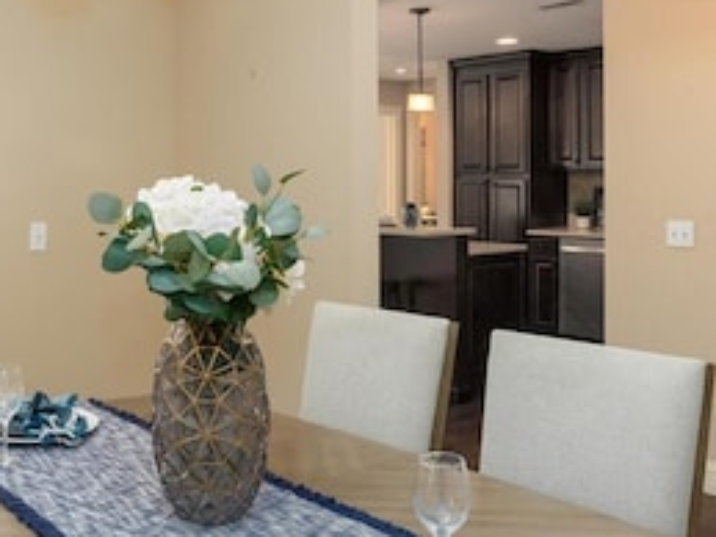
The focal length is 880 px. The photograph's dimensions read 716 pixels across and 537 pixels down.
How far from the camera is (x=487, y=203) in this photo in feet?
25.7

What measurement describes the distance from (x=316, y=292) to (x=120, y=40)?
1443 millimetres

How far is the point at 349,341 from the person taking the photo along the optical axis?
217 centimetres

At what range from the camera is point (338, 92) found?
3.06 m

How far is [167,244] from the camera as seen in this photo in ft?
4.39

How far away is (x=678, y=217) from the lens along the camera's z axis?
3.96m

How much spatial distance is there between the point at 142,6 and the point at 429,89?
619cm

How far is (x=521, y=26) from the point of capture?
641 cm

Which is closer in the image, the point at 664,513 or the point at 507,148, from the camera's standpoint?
the point at 664,513

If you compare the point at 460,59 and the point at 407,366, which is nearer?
the point at 407,366

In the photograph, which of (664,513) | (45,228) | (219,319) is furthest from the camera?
(45,228)

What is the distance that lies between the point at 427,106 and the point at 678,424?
5.87 metres

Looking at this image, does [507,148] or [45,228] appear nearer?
[45,228]

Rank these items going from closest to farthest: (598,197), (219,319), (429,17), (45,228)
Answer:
(219,319) < (45,228) < (429,17) < (598,197)

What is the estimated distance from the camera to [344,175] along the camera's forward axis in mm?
3072

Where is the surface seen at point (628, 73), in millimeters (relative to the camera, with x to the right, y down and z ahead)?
(1203, -891, 4071)

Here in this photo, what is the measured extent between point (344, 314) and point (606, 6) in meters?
2.61

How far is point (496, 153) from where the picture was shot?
7.74m

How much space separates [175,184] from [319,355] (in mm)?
944

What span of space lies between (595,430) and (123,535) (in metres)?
0.88

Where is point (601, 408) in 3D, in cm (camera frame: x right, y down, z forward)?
(44, 25, 172)

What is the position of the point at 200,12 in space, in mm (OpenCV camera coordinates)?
(-690, -1116, 3680)

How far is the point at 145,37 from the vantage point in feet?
12.2
